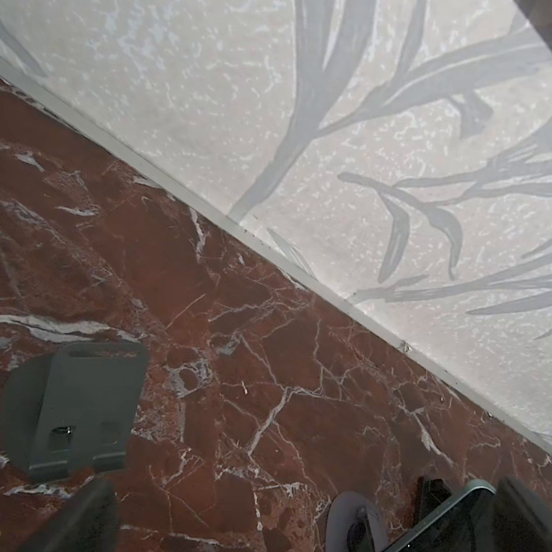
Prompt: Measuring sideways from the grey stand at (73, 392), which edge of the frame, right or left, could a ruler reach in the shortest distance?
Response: left

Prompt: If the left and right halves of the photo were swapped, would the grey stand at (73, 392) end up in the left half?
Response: no

